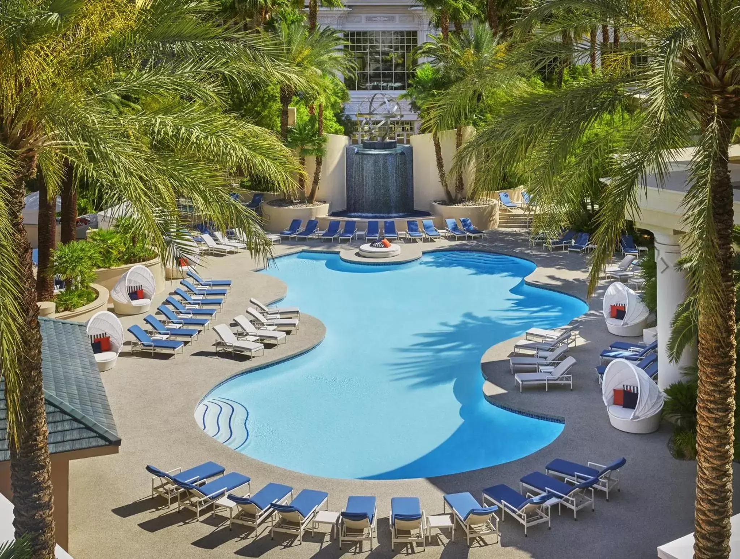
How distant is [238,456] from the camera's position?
496 inches

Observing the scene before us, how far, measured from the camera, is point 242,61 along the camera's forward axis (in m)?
8.77

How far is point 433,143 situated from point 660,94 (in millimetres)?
26606

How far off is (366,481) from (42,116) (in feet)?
22.6

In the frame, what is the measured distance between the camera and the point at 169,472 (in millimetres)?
11789

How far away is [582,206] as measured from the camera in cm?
2761

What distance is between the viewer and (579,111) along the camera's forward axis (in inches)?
319

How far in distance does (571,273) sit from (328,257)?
8.35 metres

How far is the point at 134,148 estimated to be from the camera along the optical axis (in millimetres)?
7488

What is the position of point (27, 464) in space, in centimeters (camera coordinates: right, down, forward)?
(-309, 168, 750)

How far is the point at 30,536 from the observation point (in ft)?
23.4

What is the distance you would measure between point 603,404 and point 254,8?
23776 mm

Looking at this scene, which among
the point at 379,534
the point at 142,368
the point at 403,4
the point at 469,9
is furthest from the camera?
the point at 403,4

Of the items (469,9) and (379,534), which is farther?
(469,9)

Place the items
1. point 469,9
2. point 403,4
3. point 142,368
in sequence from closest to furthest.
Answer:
1. point 142,368
2. point 469,9
3. point 403,4

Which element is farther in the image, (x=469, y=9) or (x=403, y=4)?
(x=403, y=4)

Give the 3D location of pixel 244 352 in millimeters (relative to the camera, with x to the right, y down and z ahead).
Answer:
(-2632, 1534, 17406)

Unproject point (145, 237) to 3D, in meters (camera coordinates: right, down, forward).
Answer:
(-2.03, -0.38, 7.50)

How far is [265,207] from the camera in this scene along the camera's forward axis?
32062mm

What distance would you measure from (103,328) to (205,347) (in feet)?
7.69

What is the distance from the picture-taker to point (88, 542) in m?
10.1

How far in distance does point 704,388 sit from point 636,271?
52.7ft

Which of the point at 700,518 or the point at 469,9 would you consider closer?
the point at 700,518
